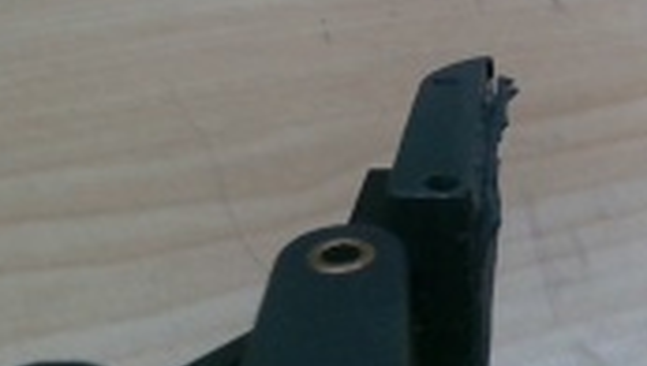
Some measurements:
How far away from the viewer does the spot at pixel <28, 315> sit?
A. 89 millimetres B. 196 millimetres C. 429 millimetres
B
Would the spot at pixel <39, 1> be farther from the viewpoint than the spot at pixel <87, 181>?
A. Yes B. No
A
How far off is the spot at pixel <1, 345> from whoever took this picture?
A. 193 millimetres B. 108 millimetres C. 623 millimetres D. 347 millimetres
A
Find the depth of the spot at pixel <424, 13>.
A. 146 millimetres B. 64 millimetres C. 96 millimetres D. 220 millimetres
D
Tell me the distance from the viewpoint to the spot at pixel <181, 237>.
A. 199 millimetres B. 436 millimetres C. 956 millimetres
A
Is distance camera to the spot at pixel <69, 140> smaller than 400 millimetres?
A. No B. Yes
B
